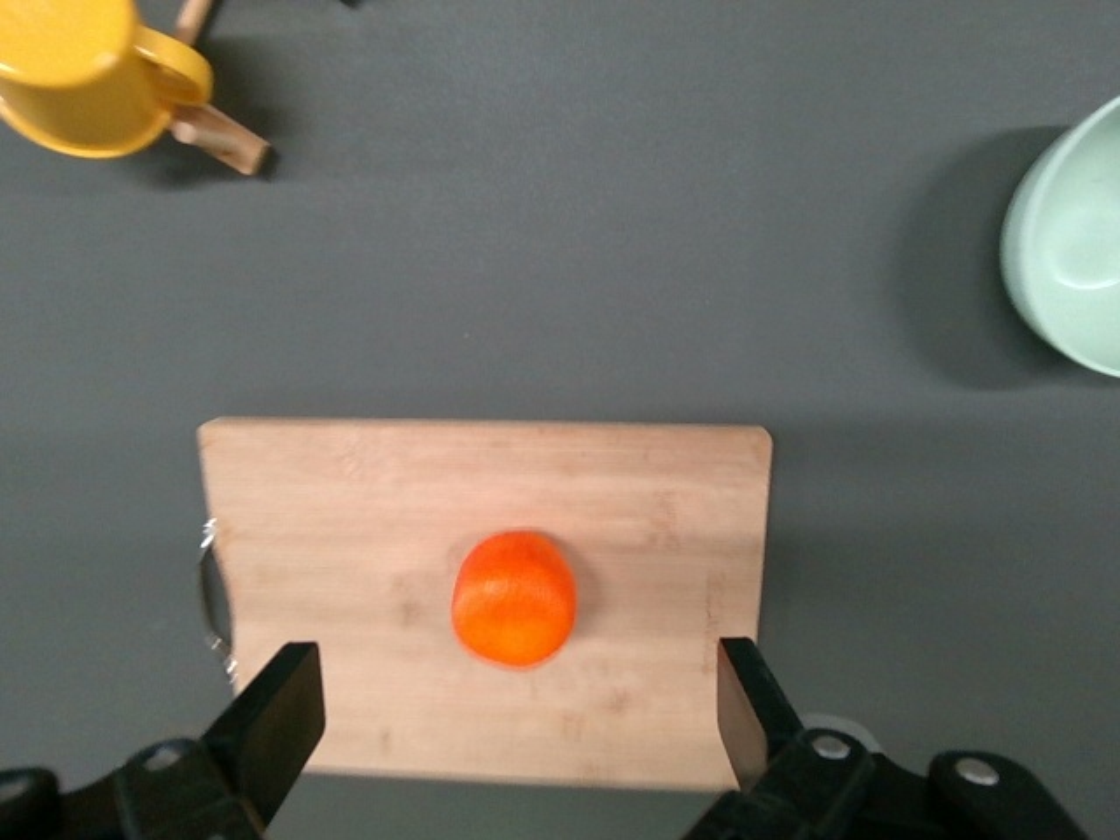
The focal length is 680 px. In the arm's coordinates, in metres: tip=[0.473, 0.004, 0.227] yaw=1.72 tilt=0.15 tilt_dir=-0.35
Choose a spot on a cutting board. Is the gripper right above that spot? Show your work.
Cutting board: pixel (352, 520)
Going straight down, the gripper lands at: (575, 451)
Error right in the image ≈ -0.134 m
Error up in the image ≈ -0.043 m
Image right, in the arm's axes = (cos(yaw), sin(yaw)) = (cos(1.72), sin(1.72)) = (-0.149, 0.989)
Image up, in the arm's axes = (-sin(yaw), cos(yaw)) = (-0.989, -0.149)
Move = error right × image right + error up × image up = -0.134 × (-0.149, 0.989) + (-0.043) × (-0.989, -0.149) = (0.062, -0.126) m
Goal = tip + move = (0.473, 0.004) + (0.062, -0.126) = (0.535, -0.122) m
Distance to move = √(0.062² + (-0.126)²) = 0.140 m
Lined up (within 0.02 m)? 0.140 ≥ 0.02, so no
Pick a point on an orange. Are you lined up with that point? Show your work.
Orange: pixel (515, 585)
Going straight down, the gripper lands at: (575, 451)
Error right in the image ≈ -0.029 m
Error up in the image ≈ -0.057 m
Image right, in the arm's axes = (cos(yaw), sin(yaw)) = (cos(1.72), sin(1.72)) = (-0.149, 0.989)
Image up, in the arm's axes = (-sin(yaw), cos(yaw)) = (-0.989, -0.149)
Move = error right × image right + error up × image up = -0.029 × (-0.149, 0.989) + (-0.057) × (-0.989, -0.149) = (0.061, -0.020) m
Goal = tip + move = (0.473, 0.004) + (0.061, -0.020) = (0.534, -0.016) m
Distance to move = √(0.061² + (-0.020)²) = 0.064 m
Lined up (within 0.02 m)? 0.064 ≥ 0.02, so no
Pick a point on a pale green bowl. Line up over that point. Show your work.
Pale green bowl: pixel (1059, 249)
Going straight down, the gripper lands at: (575, 451)
Error right in the image ≈ 0.248 m
Error up in the image ≈ 0.107 m
Image right, in the arm's axes = (cos(yaw), sin(yaw)) = (cos(1.72), sin(1.72)) = (-0.149, 0.989)
Image up, in the arm's axes = (-sin(yaw), cos(yaw)) = (-0.989, -0.149)
Move = error right × image right + error up × image up = 0.248 × (-0.149, 0.989) + 0.107 × (-0.989, -0.149) = (-0.143, 0.229) m
Goal = tip + move = (0.473, 0.004) + (-0.143, 0.229) = (0.330, 0.233) m
Distance to move = √((-0.143)² + 0.229²) = 0.270 m
Lined up before moving (within 0.02 m)? 0.270 ≥ 0.02, so no
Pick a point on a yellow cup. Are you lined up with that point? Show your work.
Yellow cup: pixel (95, 83)
Going straight down, the gripper lands at: (575, 451)
Error right in the image ≈ -0.187 m
Error up in the image ≈ 0.177 m
Image right, in the arm's axes = (cos(yaw), sin(yaw)) = (cos(1.72), sin(1.72)) = (-0.149, 0.989)
Image up, in the arm's axes = (-sin(yaw), cos(yaw)) = (-0.989, -0.149)
Move = error right × image right + error up × image up = -0.187 × (-0.149, 0.989) + 0.177 × (-0.989, -0.149) = (-0.147, -0.211) m
Goal = tip + move = (0.473, 0.004) + (-0.147, -0.211) = (0.326, -0.207) m
Distance to move = √((-0.147)² + (-0.211)²) = 0.257 m
Lined up (within 0.02 m)? 0.257 ≥ 0.02, so no
